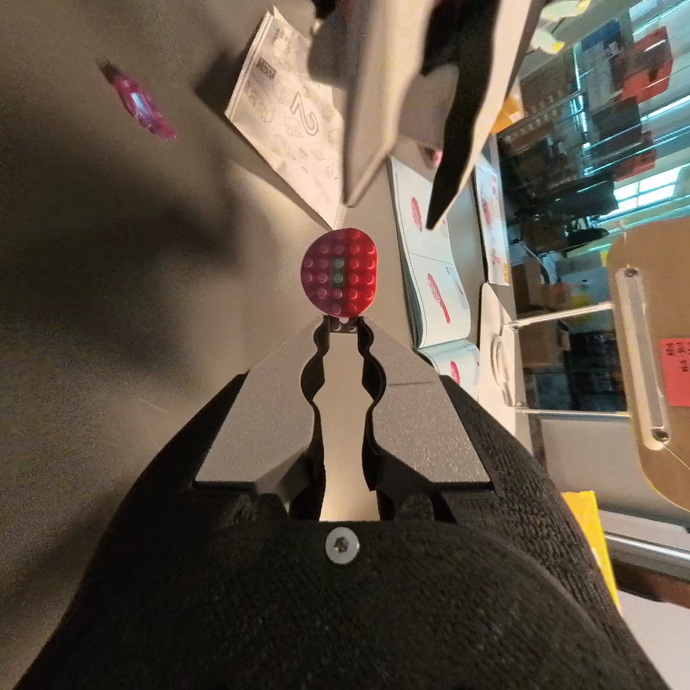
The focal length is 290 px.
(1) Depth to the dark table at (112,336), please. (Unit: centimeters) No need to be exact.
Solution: 12 centimeters
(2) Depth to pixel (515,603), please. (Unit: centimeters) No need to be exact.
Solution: 4 centimeters
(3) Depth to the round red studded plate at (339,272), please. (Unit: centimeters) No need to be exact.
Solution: 15 centimeters
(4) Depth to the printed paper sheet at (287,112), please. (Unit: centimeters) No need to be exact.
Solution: 19 centimeters
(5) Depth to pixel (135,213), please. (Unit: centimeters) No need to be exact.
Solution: 13 centimeters
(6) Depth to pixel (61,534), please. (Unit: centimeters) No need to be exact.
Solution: 10 centimeters
